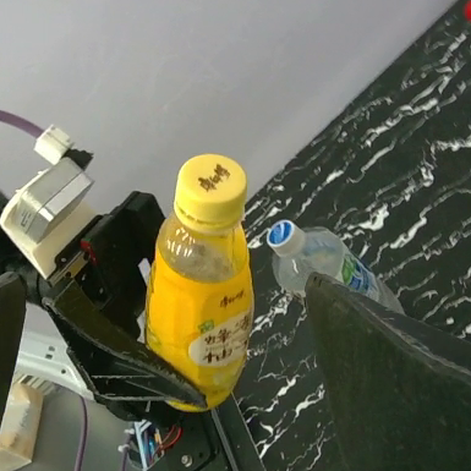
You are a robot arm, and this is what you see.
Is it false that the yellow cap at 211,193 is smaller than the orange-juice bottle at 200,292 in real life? No
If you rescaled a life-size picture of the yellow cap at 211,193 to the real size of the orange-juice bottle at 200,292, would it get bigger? Yes
